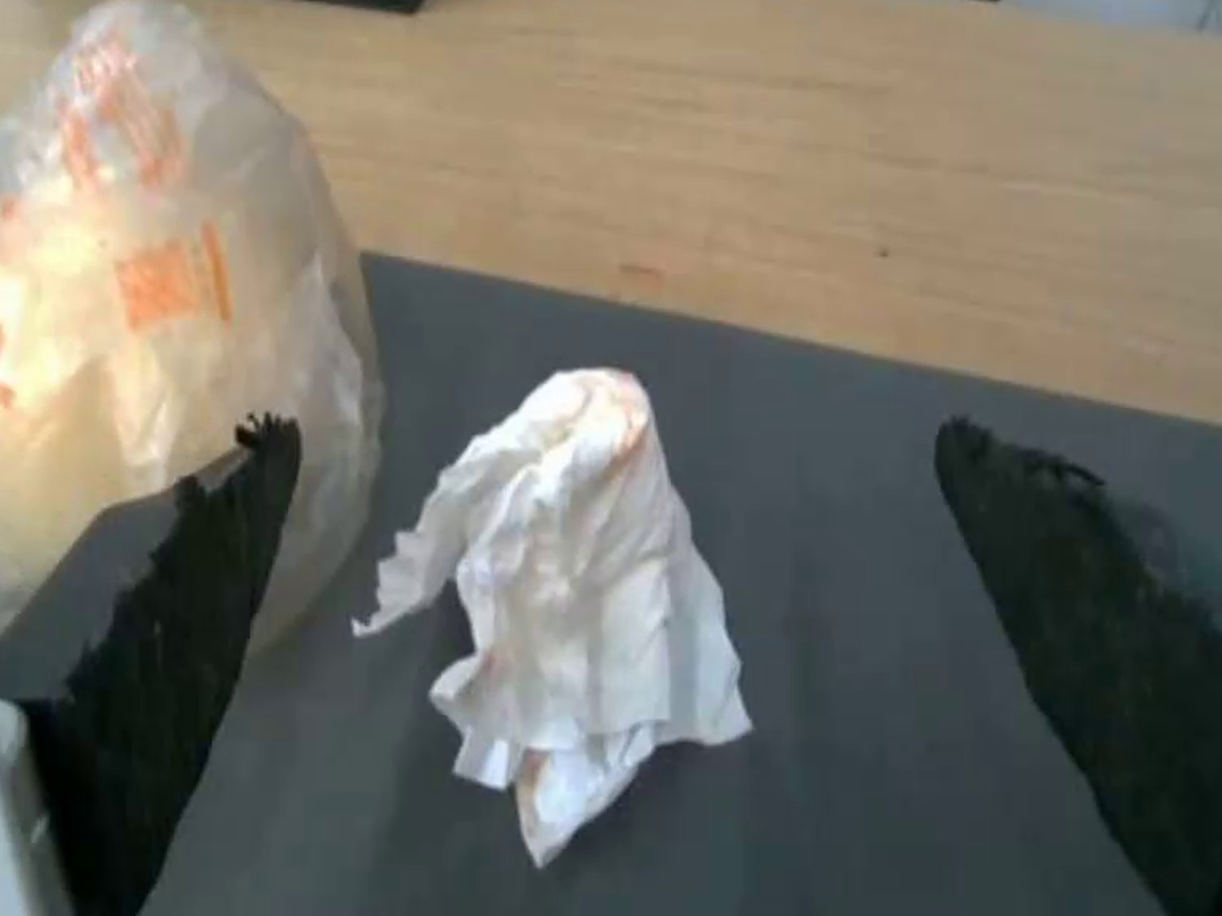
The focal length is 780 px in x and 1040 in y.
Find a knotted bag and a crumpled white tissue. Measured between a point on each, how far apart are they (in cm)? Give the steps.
Knotted bag: at (62, 338), depth ≈ 11.5 cm
Crumpled white tissue: at (579, 593), depth ≈ 12.4 cm
Difference in the image plane ≈ 8.3 cm
Depth difference = 12.4 − 11.5 = 0.9 cm
Straight-line distance = √(difference in the image plane² + depth difference²) = √(8.3² + 0.9²) = 8.3 cm
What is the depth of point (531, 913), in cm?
11.7
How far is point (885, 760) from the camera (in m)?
0.135
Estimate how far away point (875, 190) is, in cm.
25.8
